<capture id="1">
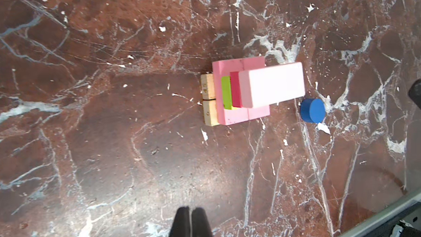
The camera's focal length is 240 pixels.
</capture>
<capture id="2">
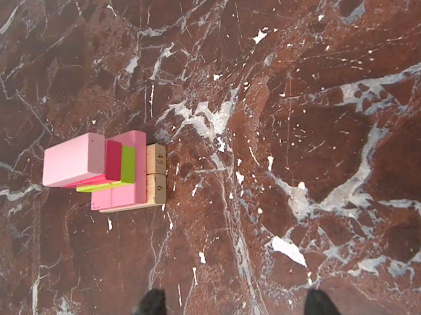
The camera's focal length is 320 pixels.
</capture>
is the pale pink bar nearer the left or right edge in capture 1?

right

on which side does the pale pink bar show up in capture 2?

left

